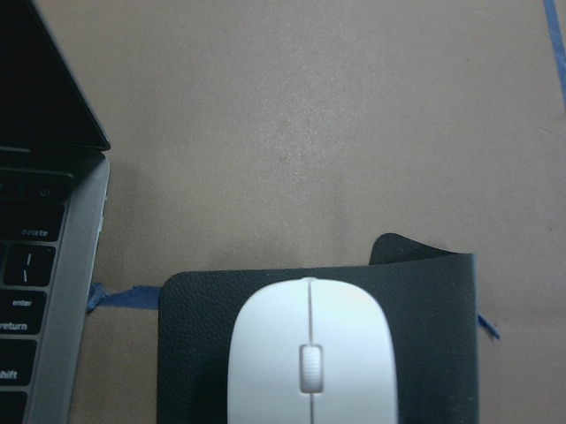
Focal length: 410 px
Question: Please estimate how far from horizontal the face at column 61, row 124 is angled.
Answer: 84 deg.

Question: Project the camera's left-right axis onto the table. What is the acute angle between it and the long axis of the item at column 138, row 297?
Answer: 0 deg.

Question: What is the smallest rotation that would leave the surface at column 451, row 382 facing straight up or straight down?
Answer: 11 deg.

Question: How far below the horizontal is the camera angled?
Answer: 68 deg.

